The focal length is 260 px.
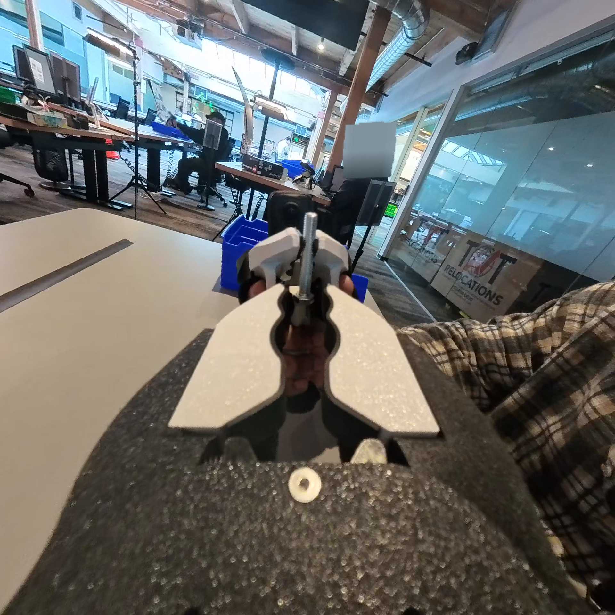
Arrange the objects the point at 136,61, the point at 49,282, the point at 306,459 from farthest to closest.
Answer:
the point at 136,61 → the point at 49,282 → the point at 306,459

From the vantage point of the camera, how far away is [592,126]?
1998mm

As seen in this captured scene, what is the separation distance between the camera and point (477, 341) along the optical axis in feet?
1.262

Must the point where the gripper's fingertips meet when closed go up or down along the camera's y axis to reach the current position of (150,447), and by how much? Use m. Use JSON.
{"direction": "down", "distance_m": 0.042}

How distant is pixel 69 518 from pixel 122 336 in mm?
333

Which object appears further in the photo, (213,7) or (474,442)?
(213,7)

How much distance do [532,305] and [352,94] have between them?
329.3 centimetres

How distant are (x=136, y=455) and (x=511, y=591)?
0.233 feet

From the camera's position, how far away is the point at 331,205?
1917mm

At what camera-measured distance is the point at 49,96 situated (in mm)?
2460

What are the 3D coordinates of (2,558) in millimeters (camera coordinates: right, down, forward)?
(-179, 147, 152)

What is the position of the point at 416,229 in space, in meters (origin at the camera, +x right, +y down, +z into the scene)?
(1.676, -1.190, 3.954)

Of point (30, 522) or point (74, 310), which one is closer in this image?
point (30, 522)

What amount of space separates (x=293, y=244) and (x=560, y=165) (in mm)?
3193

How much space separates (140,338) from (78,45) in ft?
25.413

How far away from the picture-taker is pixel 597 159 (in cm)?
192.6

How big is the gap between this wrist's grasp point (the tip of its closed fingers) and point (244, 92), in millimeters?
2410

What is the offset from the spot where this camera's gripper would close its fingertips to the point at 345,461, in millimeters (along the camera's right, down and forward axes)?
(40, 169, 123)

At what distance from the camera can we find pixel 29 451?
0.650 feet

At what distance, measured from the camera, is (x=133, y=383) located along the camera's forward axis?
272mm

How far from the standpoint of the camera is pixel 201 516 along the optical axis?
0.147ft

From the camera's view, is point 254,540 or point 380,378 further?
point 380,378

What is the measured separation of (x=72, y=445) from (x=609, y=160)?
10.184 ft

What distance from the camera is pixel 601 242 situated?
5.833 feet

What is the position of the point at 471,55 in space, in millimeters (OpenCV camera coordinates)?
(1983, -3052, 3130)

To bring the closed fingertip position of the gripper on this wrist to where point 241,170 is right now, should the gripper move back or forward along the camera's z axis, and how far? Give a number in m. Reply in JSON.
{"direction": "forward", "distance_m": 1.480}

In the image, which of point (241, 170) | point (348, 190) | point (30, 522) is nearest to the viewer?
point (30, 522)
